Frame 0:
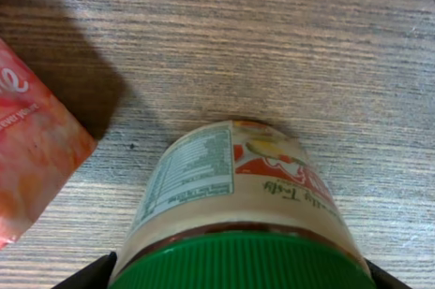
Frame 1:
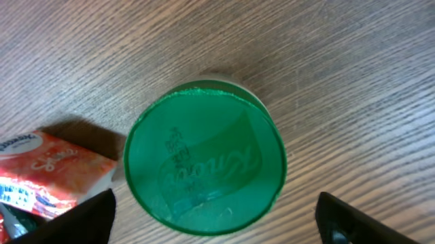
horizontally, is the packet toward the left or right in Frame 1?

left

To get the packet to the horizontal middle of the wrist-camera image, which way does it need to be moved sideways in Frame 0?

right

